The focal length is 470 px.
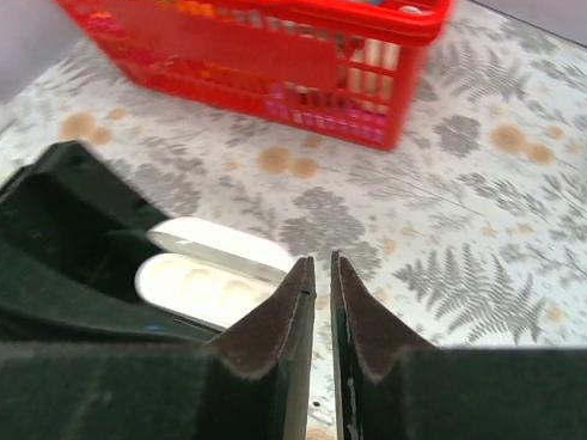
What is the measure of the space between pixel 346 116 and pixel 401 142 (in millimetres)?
94

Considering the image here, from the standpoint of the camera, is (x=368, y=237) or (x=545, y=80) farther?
(x=545, y=80)

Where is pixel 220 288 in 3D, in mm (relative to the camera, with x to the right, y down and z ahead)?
(-30, 29, 200)

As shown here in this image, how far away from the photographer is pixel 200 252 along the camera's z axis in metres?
0.199

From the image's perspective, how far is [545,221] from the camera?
506 mm

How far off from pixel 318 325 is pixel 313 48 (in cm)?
27.7

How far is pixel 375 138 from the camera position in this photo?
542 millimetres

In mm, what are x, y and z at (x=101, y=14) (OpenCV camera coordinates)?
(-209, -224, 518)

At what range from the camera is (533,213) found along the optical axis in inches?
20.14

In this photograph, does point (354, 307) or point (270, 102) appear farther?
point (270, 102)

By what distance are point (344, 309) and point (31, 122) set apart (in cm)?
69.4

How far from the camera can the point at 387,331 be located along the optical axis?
0.284 ft

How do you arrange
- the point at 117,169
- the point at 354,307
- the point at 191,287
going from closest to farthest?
1. the point at 354,307
2. the point at 191,287
3. the point at 117,169

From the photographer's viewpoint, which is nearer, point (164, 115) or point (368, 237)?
point (368, 237)

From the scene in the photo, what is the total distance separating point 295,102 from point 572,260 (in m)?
0.349

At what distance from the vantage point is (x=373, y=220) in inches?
21.09

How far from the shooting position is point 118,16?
1.619 feet

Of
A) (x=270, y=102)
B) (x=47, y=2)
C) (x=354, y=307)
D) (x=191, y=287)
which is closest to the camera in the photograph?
(x=354, y=307)

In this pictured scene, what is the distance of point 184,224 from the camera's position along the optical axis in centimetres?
19.9

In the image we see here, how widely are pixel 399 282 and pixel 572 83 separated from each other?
353 mm

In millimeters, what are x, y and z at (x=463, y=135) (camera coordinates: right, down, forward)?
(210, -104, 564)

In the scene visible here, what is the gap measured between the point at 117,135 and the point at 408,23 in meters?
0.437

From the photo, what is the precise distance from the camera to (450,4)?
33.5cm
